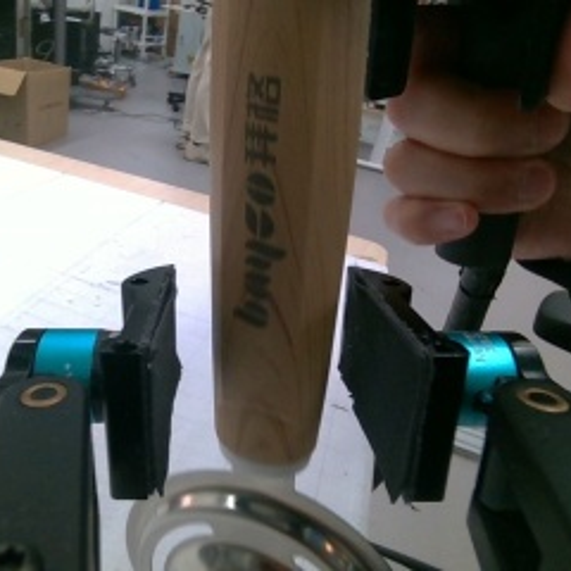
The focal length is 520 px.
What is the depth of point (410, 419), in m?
0.08
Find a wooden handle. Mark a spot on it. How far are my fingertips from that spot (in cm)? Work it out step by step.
Where the fingertips would meet: at (256, 319), depth ≈ 11.4 cm
Wooden handle: at (286, 41), depth ≈ 7.6 cm
Forward = object depth − fingertip depth = 7.6 − 11.4 = -3.8 cm
Right of the fingertips ≈ 0.1 cm
Down from the fingertips ≈ -4.3 cm
Total distance = √(forward² + right² + down²) = √((-3.8)² + 0.1² + (-4.3)²) = 5.7 cm
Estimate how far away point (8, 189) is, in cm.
53.5
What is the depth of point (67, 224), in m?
0.48
